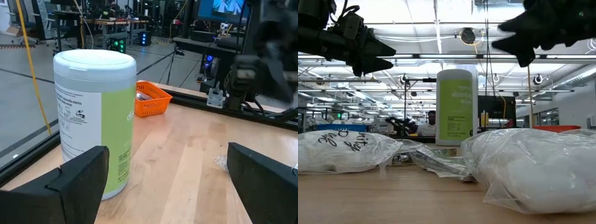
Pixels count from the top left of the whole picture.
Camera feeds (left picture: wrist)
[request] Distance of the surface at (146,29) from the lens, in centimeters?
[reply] I'd say 570 centimeters.
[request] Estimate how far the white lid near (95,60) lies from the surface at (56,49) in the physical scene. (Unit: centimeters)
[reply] It's about 519 centimeters.
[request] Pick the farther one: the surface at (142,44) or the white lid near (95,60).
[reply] It's the surface at (142,44).
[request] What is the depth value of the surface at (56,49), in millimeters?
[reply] Estimated at 4755 millimeters.
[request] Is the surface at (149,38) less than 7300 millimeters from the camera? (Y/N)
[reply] Y.
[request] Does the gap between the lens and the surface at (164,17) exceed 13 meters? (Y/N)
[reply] N.
